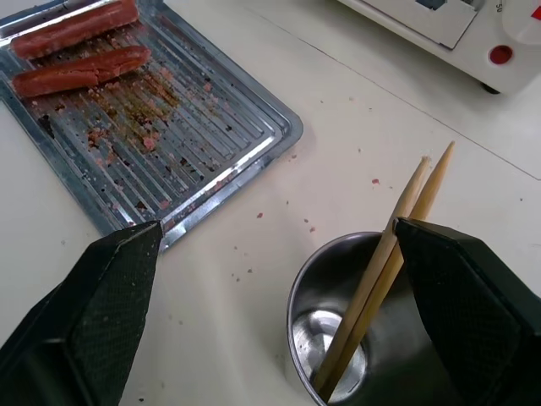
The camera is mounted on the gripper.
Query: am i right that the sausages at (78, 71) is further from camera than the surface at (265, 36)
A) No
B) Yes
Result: A
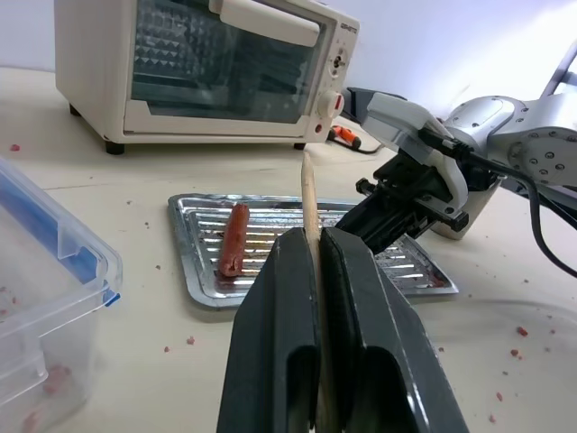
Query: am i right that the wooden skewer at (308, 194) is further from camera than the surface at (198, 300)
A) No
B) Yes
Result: A
